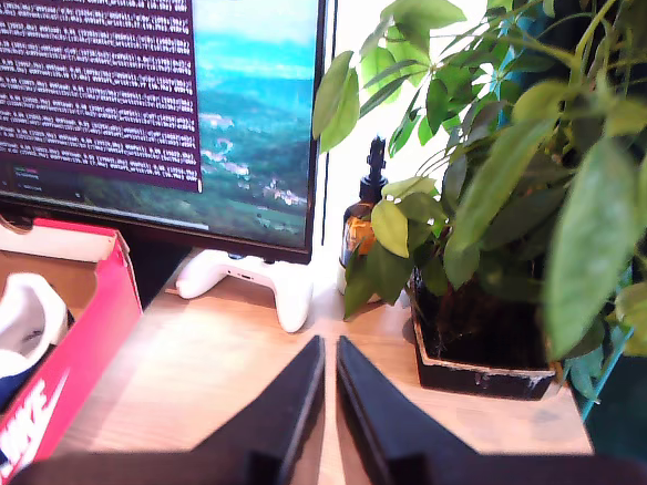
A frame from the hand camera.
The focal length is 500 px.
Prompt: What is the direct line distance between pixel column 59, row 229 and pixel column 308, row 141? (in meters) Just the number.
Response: 0.256

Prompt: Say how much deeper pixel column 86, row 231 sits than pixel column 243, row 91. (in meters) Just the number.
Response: 0.069

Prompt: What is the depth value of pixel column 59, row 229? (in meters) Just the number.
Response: 0.476

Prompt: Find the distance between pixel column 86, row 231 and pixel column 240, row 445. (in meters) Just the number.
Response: 0.445

